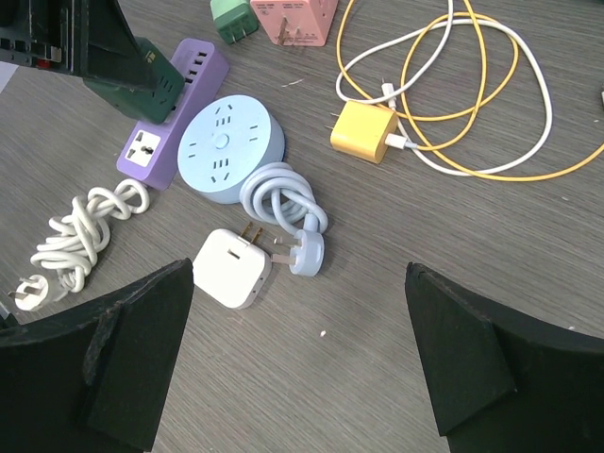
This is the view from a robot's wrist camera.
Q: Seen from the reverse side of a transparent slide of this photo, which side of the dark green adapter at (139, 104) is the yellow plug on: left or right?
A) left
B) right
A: A
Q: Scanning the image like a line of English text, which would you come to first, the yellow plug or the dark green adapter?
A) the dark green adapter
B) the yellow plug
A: A
